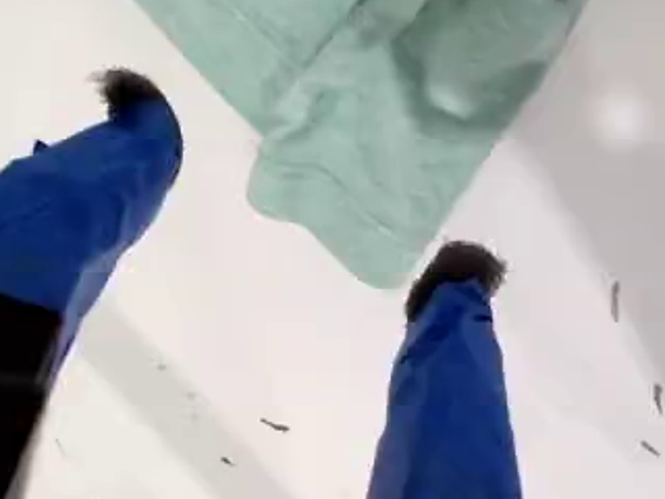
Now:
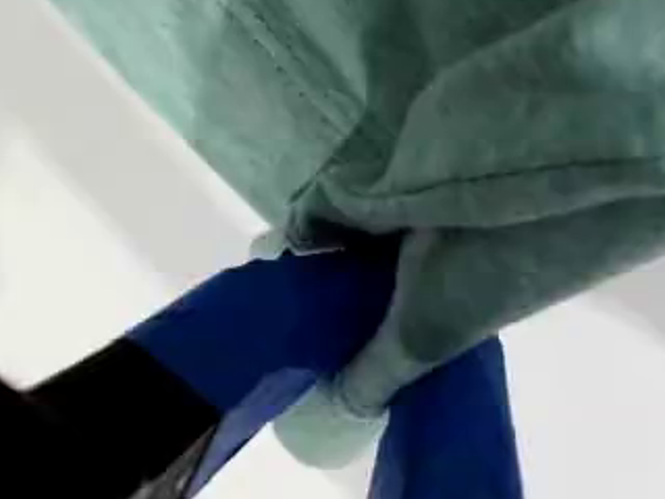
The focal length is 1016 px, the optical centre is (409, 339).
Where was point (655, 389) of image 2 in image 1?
[280, 281]
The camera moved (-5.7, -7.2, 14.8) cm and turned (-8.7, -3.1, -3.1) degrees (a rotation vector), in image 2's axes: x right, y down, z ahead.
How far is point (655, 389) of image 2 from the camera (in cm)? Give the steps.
In image 1: (280, 281)
Lens distortion: small
Corrected for the turn = (280, 281) rotated by (8.7, 3.1, 3.1) degrees = (341, 119)
Shift in x = 341 − 655 = -314 px
Pixels from centre = 341 − 409 = -68 px
Depth = (focal length × move right − pixels from centre × move ahead) / shift = (1016 × (-5.7) − (-68) × 14.8) / (-314) = (-5791.2 − (-1006.4)) / (-314) = -4784.8 / (-314) = 15.2 cm
